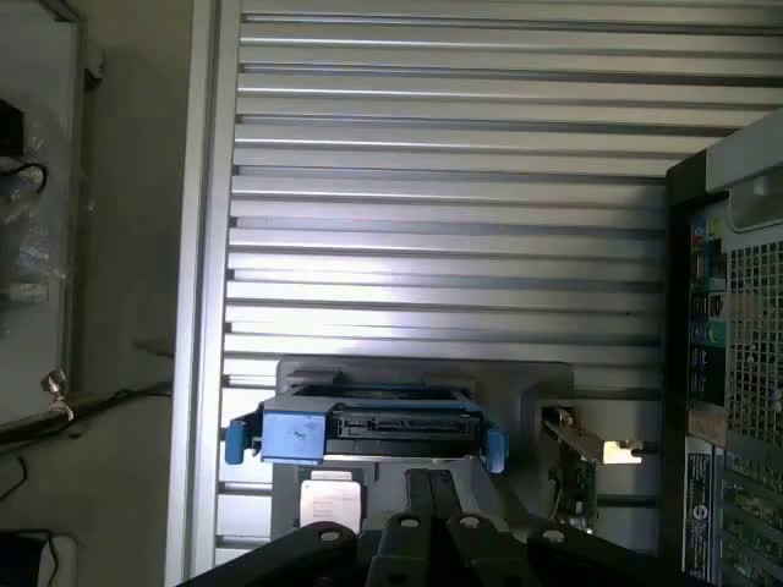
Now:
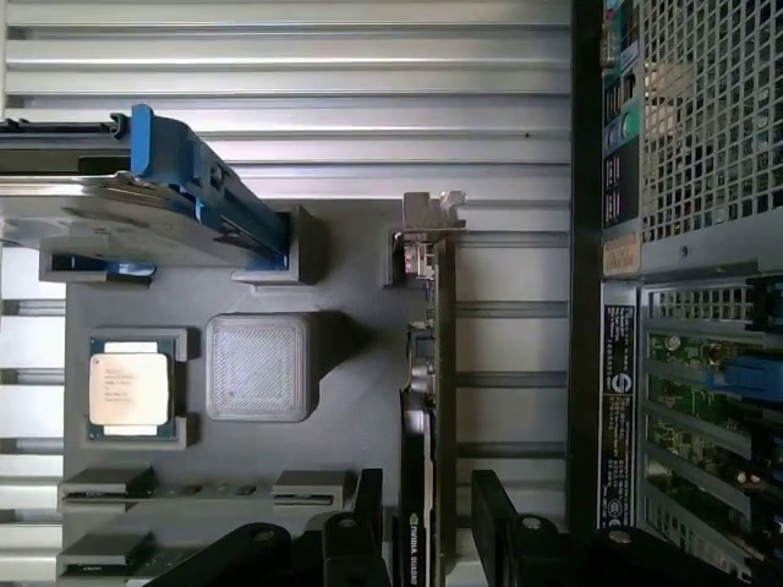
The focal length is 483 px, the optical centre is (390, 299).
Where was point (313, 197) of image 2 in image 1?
[461, 356]
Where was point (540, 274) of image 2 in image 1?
[636, 419]
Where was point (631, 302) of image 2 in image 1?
[708, 452]
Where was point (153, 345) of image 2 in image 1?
[348, 474]
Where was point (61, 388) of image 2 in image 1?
[269, 498]
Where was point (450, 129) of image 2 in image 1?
[568, 307]
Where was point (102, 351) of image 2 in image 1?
[309, 478]
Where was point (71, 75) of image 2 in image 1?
[275, 257]
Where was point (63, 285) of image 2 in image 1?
hidden
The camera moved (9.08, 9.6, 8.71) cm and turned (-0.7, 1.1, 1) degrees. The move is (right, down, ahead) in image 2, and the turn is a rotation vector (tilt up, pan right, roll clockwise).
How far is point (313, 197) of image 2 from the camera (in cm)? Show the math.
In image 1: (461, 356)
Lens distortion: small
Corrected for the turn = (461, 356) rotated by (0.7, -1.1, -1) degrees = (452, 349)
Parallax in y = 349 - 197 = 152 px
Pixels from centre = 349 - 299 = 50 px
Depth = (focal length × move down - pixels from centre × move ahead) / parallax = (483 × 9.6 - 50 × 8.71) / 152 = (4636.8 - 435.5) / 152 = 4201.3 / 152 = 27.6 cm
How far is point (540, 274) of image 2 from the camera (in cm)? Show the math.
In image 1: (636, 419)
Lens distortion: small
Corrected for the turn = (636, 419) rotated by (0.7, -1.1, -1) degrees = (626, 407)
Parallax in y = 407 - 274 = 133 px
Pixels from centre = 407 - 299 = 108 px
Depth = (focal length × move down - pixels from centre × move ahead) / parallax = (483 × 9.6 - 108 × 8.71) / 133 = (4636.8 - 940.68) / 133 = 3696.12 / 133 = 27.8 cm
